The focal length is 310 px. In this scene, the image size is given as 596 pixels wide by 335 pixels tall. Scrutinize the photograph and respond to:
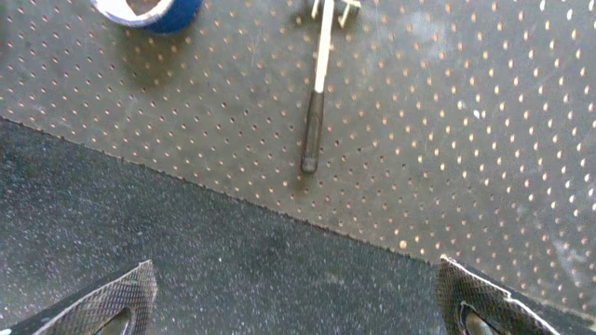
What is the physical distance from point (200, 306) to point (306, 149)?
0.609 feet

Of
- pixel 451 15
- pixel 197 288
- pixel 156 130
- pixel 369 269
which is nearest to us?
pixel 197 288

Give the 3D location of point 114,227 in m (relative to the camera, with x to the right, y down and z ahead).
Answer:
(-0.172, 0.054, 0.286)

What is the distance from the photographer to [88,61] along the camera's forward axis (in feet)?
1.112

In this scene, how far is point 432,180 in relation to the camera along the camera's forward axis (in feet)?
1.096

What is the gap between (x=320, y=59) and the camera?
0.302m

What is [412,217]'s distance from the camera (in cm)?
35.2

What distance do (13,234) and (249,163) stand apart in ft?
0.712

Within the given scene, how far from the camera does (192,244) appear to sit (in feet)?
0.969

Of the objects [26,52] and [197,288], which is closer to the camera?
[197,288]

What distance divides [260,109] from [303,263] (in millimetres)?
171

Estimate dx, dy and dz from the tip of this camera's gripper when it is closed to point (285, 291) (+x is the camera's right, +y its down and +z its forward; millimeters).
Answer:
(-10, 80, 179)

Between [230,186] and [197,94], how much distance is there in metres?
0.113

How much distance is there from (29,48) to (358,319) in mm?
453

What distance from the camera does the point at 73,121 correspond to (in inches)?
14.54

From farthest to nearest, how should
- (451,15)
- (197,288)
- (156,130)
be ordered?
(156,130) > (451,15) > (197,288)

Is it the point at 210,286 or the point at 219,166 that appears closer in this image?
the point at 210,286

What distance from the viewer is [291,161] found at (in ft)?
1.143

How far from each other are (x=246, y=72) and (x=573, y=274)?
43.8 cm

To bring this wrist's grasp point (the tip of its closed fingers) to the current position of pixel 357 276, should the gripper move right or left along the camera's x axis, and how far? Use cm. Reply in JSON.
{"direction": "right", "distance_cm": 6.4}

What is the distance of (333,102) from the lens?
1.048 feet

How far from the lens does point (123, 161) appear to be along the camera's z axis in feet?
1.236

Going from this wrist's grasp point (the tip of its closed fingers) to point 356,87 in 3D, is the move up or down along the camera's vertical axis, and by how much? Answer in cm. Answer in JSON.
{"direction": "up", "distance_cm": 11.5}

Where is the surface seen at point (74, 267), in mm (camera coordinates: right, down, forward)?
(-177, 77, 241)

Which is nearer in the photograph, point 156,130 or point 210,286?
point 210,286

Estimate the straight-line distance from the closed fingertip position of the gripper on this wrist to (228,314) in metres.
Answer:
0.176

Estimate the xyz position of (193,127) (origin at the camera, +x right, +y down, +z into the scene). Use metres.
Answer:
(-0.119, -0.050, 0.351)
